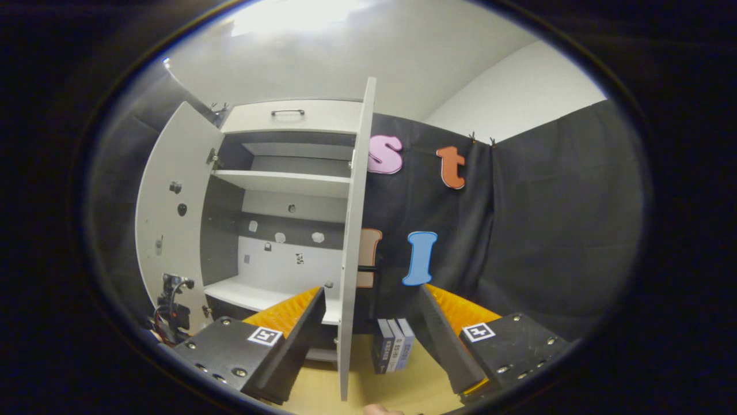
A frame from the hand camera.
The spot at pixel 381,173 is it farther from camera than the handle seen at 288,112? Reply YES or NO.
YES
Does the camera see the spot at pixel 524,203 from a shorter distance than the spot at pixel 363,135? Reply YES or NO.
NO
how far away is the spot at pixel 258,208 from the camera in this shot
27.2 in
